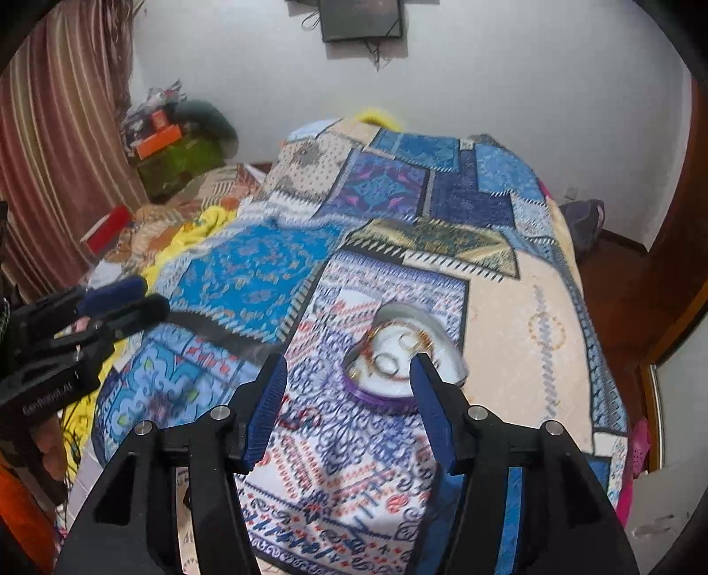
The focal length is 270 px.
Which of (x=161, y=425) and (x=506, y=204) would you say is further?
(x=506, y=204)

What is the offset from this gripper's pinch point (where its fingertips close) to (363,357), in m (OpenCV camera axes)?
(0.014, 0.015, 0.085)

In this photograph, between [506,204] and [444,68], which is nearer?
[506,204]

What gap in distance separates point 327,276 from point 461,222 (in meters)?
0.311

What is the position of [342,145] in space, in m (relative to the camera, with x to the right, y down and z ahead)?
(-0.005, -0.378, 0.630)

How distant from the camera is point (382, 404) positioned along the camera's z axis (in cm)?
19.1

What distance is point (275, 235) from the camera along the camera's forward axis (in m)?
0.443

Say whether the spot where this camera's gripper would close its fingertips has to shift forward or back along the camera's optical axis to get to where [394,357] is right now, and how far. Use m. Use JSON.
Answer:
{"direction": "forward", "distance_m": 0.090}

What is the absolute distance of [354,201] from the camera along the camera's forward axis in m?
0.543

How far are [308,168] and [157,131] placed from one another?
47.77 inches

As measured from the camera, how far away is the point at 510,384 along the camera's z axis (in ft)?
0.693

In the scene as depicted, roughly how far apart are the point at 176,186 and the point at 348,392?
5.372 feet

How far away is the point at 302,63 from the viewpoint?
1.053 m

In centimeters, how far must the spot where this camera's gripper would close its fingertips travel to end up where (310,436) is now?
10.2

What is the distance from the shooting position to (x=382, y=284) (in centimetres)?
30.5

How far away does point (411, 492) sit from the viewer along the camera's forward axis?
0.150 metres

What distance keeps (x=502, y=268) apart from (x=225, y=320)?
346mm

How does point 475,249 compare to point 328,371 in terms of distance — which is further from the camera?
point 475,249

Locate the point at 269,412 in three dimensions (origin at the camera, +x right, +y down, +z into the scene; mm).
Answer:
(-26, 42, 87)

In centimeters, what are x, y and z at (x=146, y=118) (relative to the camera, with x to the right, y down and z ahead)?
(-113.2, -99.1, 100.4)

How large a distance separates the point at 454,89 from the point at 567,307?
1.257 m

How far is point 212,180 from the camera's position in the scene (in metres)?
1.013

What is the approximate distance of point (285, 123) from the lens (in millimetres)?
1352

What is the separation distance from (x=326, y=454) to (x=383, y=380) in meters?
0.073

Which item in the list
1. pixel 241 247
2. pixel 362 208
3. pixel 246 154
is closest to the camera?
pixel 241 247

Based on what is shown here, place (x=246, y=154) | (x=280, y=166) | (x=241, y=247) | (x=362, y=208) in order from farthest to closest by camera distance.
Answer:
(x=246, y=154) → (x=280, y=166) → (x=362, y=208) → (x=241, y=247)

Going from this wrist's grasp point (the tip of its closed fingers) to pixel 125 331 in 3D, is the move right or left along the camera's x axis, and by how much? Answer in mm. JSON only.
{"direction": "left", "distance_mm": 117}
